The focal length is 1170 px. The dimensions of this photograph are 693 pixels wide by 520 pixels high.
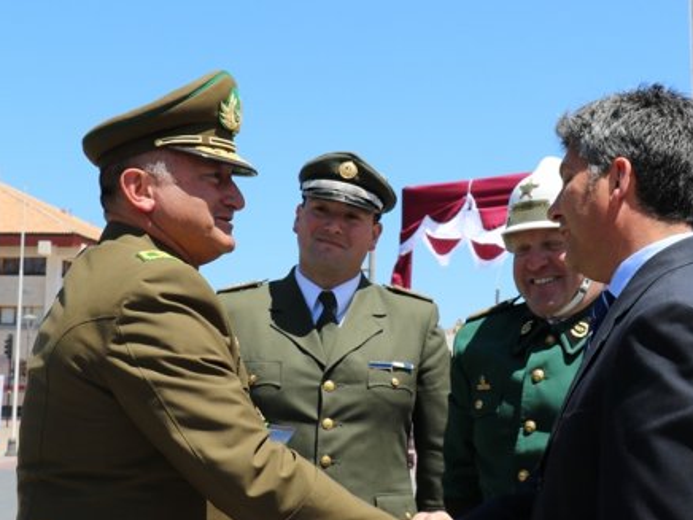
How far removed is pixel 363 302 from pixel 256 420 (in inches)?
67.8

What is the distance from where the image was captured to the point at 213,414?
2599 millimetres

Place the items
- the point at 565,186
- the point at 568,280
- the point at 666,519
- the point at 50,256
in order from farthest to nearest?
the point at 50,256 > the point at 568,280 > the point at 565,186 > the point at 666,519

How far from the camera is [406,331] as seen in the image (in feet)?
14.3

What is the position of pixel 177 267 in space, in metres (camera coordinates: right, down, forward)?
(-0.39, 0.02, 2.68)

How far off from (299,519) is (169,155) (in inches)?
37.1

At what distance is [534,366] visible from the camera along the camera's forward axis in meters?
3.73

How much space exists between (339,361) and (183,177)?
4.70 feet

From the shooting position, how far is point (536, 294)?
388 centimetres

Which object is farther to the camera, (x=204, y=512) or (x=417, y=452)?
(x=417, y=452)

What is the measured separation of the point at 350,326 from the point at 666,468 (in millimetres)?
2365

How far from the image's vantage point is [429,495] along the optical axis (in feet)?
14.1

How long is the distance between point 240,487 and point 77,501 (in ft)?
1.18

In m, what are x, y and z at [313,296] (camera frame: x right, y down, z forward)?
(-0.12, 0.14, 4.40)

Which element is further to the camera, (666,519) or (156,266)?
(156,266)

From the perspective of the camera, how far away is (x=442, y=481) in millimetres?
4200

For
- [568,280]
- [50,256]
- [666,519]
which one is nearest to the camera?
[666,519]

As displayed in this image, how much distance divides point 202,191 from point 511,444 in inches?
56.5

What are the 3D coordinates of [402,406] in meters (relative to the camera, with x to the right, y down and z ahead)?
(0.21, 0.53, 4.24)

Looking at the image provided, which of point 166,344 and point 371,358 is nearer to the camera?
point 166,344

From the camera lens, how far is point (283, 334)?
168 inches

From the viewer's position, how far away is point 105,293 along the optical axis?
266cm

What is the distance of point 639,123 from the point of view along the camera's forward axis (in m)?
2.37
